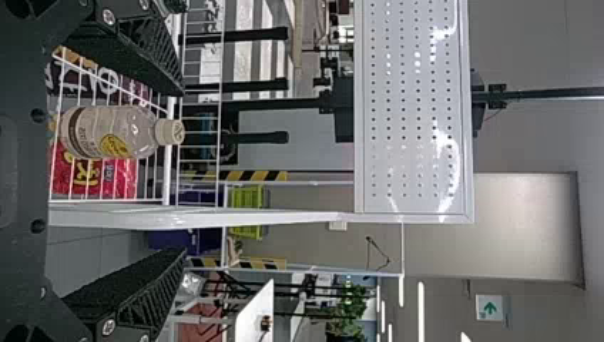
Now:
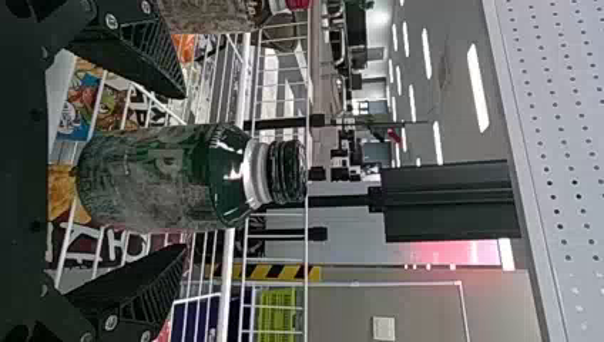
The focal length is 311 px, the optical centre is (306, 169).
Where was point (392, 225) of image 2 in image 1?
[340, 126]
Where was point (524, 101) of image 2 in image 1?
out of view
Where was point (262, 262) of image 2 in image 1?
[235, 169]
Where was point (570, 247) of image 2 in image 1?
[376, 77]
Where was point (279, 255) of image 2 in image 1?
[251, 159]
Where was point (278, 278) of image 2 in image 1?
[249, 180]
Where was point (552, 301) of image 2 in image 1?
[359, 107]
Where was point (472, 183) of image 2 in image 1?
hidden
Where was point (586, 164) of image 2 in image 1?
[396, 27]
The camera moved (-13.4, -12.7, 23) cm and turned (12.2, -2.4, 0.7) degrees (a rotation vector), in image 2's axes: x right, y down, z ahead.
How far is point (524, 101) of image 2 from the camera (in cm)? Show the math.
In image 1: out of view, so can't triangulate
Depth by eye ≈ 37.4 cm
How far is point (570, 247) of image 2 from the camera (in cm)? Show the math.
In image 1: (376, 77)
Lens distortion: small
With the camera's turn undone = (376, 77) rotated by (-12.2, 2.4, -0.7) degrees = (386, 144)
Parallax in x = 386 − 570 = -184 px
Pixels from centre = 386 − 306 = 80 px
Depth = (focal length × move right − pixels from centre × move ahead) / parallax = (311 × (-13.4) − 80 × 23) / (-184) = (-4167.4 − 1840) / (-184) = -6007.4 / (-184) = 32.6 cm
